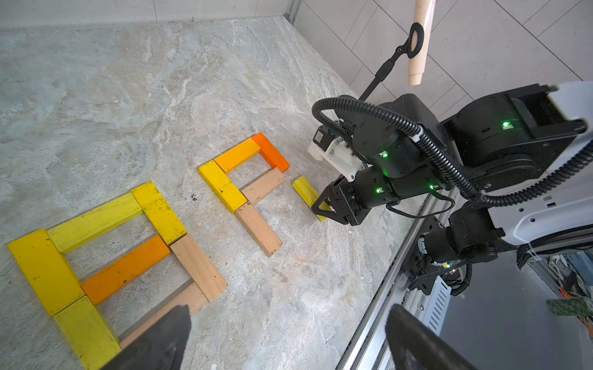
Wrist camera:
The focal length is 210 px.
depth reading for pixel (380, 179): 0.28 m.
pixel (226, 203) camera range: 0.33 m.
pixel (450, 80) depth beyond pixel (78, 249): 0.29 m.
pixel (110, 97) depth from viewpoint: 0.34 m.
